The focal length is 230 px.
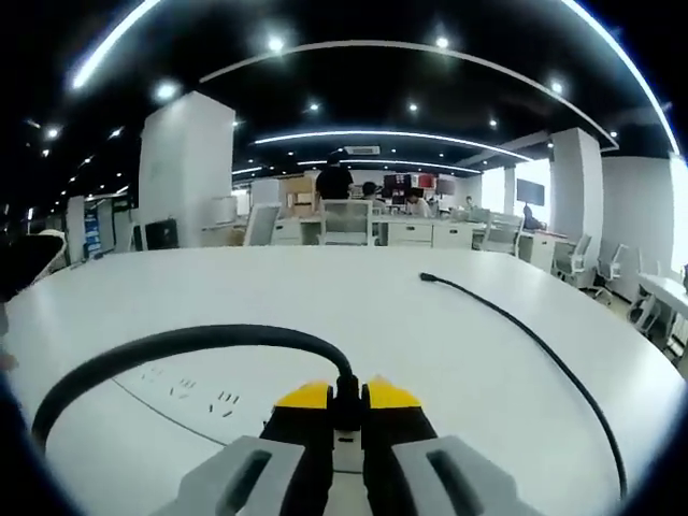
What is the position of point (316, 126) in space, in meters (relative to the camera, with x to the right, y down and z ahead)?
(-0.688, -3.233, 4.276)

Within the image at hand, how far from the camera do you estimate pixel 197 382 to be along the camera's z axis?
0.138 m

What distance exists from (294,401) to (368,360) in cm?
11.6

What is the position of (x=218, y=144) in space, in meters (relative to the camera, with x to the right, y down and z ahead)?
(-1.697, -1.676, 2.297)

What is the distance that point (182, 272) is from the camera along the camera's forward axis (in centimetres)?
43.5

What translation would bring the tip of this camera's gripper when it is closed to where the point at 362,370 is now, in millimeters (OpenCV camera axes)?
(1, 26, 46)

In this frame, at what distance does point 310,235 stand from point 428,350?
208.0cm

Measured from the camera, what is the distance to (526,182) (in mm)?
2561

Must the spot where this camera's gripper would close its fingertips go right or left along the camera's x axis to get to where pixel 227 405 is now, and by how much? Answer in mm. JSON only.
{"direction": "left", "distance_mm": 95}

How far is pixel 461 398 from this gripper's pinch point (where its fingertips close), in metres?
0.082

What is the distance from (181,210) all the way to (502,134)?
19.743ft

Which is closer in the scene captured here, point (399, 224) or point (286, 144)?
point (399, 224)

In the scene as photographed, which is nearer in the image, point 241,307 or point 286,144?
point 241,307

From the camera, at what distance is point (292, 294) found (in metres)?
0.332

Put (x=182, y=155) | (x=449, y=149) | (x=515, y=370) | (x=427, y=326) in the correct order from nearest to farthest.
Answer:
(x=515, y=370), (x=427, y=326), (x=182, y=155), (x=449, y=149)

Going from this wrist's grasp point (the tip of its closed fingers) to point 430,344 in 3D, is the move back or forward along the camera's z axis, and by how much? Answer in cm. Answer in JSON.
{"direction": "forward", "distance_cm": 7.7}

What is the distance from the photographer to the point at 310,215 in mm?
2302

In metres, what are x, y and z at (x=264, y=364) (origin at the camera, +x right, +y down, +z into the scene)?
(-0.071, 0.080, 0.174)

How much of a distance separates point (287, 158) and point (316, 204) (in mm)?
3485

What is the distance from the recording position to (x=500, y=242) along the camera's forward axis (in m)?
1.884

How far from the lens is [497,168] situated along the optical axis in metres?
4.939

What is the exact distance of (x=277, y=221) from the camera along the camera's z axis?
1.983m

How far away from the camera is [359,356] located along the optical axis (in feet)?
0.630

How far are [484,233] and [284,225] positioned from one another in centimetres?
189.2

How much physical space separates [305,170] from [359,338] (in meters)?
6.449

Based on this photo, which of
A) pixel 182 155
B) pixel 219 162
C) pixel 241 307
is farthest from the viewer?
pixel 219 162

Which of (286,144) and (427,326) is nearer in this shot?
(427,326)
